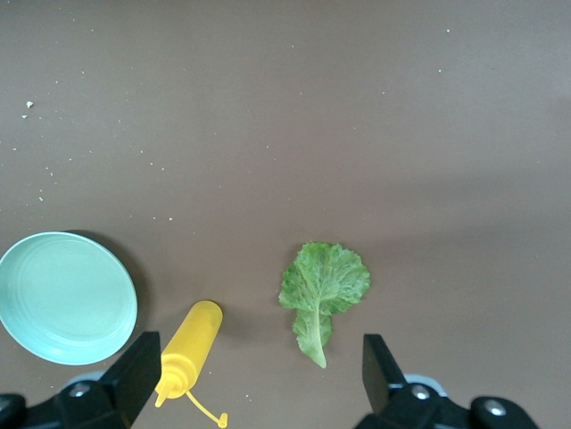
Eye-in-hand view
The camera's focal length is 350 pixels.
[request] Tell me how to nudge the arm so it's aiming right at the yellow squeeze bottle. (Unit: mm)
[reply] left 97mm, down 111mm
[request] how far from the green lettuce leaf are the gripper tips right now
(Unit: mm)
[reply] 307mm
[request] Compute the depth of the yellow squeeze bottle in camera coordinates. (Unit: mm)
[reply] 359mm
